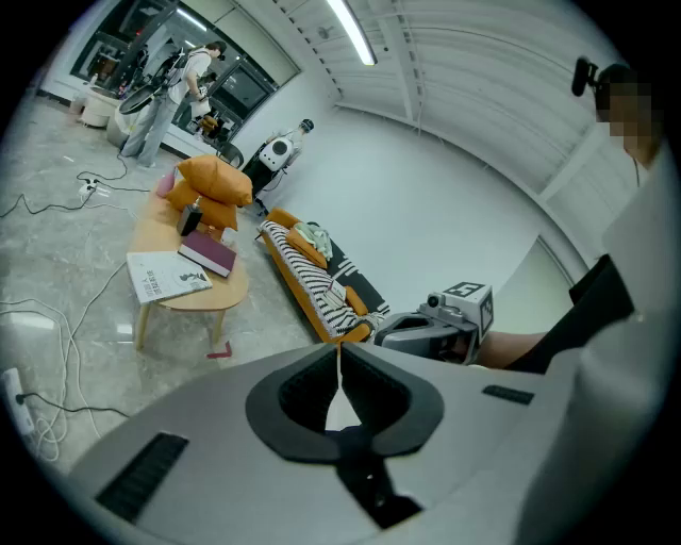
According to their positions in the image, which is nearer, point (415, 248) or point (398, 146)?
point (415, 248)

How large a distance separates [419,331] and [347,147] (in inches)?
120.57

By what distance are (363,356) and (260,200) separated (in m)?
3.751

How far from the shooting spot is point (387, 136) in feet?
6.708

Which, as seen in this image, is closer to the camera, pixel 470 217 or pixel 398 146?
pixel 470 217

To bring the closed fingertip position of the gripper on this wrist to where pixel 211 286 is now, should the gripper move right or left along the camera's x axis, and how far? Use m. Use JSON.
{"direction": "left", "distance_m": 0.477}

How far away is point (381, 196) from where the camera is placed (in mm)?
1955

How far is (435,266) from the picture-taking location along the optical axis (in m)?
1.526

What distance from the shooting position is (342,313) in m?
1.327

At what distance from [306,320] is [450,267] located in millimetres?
1558

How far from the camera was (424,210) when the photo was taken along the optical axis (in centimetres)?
167.9

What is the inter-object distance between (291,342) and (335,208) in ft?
6.012

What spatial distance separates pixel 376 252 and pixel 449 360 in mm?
1724

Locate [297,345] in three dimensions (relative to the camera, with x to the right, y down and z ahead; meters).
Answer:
(-0.328, 0.636, 1.212)

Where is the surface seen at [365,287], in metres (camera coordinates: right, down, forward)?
(0.307, 0.226, 1.752)

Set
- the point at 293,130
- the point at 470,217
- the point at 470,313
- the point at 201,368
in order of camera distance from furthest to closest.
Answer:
the point at 293,130 > the point at 470,217 > the point at 201,368 > the point at 470,313

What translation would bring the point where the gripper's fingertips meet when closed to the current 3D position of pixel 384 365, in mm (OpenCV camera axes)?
(16, -3, -37)

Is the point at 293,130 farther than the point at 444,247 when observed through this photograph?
Yes

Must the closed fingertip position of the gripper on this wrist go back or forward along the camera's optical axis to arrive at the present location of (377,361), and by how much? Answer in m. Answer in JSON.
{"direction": "back", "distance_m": 0.032}

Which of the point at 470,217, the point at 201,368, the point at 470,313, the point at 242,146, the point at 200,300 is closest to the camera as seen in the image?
the point at 470,313

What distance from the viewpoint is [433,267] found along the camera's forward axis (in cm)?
153.4

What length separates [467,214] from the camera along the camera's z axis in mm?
1440

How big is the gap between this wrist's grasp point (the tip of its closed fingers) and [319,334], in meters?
1.258

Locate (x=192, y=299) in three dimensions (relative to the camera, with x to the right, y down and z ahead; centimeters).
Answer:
(-47.3, 10.5, 41.1)

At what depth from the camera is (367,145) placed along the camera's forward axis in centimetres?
219.6

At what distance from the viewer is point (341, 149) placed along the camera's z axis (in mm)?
2423

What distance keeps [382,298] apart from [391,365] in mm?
1729
